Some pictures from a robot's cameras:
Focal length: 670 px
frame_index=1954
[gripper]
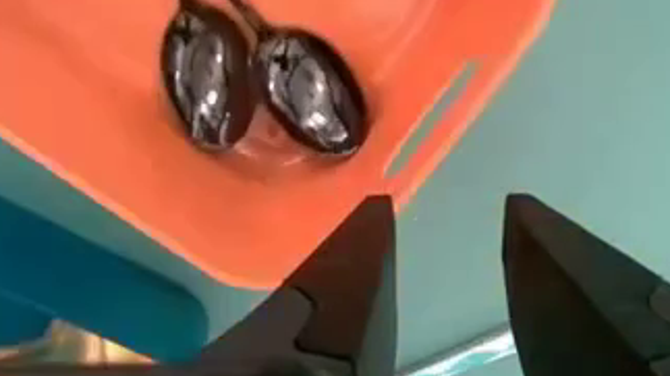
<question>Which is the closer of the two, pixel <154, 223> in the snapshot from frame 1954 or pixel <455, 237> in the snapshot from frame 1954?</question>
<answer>Out of pixel <154, 223> in the snapshot from frame 1954 and pixel <455, 237> in the snapshot from frame 1954, closest to the camera is pixel <154, 223> in the snapshot from frame 1954.</answer>
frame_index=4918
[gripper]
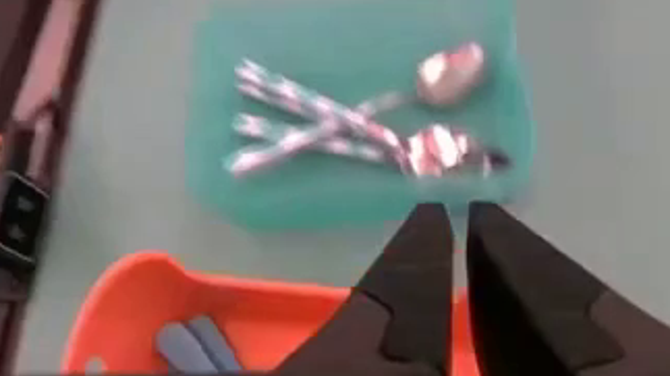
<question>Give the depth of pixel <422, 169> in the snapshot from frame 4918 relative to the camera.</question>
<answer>Looking through the camera, pixel <422, 169> in the snapshot from frame 4918 is about 39.3 centimetres away.</answer>
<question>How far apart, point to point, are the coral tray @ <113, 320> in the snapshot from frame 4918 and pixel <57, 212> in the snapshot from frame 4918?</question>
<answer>Between the coral tray @ <113, 320> in the snapshot from frame 4918 and pixel <57, 212> in the snapshot from frame 4918, the distance is 13.2 centimetres.</answer>
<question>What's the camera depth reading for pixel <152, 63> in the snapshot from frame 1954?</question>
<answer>Pixel <152, 63> in the snapshot from frame 1954 appears at a camera distance of 25.1 centimetres.</answer>
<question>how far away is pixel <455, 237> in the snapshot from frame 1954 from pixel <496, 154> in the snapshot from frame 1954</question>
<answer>The vector from pixel <496, 154> in the snapshot from frame 1954 to pixel <455, 237> in the snapshot from frame 1954 has a length of 3.8 centimetres.</answer>
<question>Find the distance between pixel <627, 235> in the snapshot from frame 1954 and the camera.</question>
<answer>Pixel <627, 235> in the snapshot from frame 1954 is at a depth of 28.1 centimetres.</answer>
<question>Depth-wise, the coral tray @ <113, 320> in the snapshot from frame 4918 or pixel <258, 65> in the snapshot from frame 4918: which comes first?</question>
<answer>From the camera's viewpoint, the closer of the coral tray @ <113, 320> in the snapshot from frame 4918 and pixel <258, 65> in the snapshot from frame 4918 is the coral tray @ <113, 320> in the snapshot from frame 4918.</answer>
